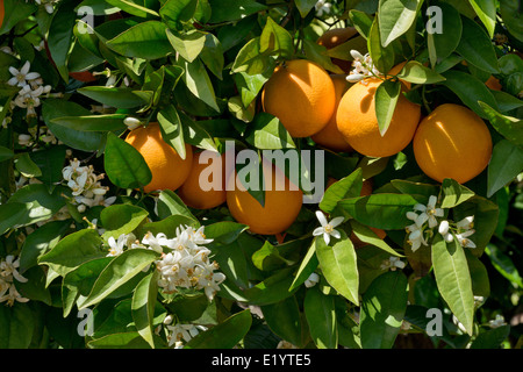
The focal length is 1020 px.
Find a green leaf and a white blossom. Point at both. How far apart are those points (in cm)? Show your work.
Green leaf: at (453, 279), depth: about 94.1 cm
White blossom: at (327, 227), depth: about 97.6 cm
Offset in the image plane: about 12.4 cm
Depth offset = 97.6 - 94.1 = 3.5 cm
Distance = sqrt(offset in the image plane^2 + depth offset^2) = sqrt(12.4^2 + 3.5^2) = 12.9 cm
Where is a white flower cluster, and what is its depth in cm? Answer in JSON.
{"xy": [177, 259], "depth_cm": 91.9}
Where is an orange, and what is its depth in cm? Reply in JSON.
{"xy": [367, 121], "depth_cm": 97.1}
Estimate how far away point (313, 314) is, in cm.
100.9
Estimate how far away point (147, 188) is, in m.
1.027
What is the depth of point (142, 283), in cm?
93.1
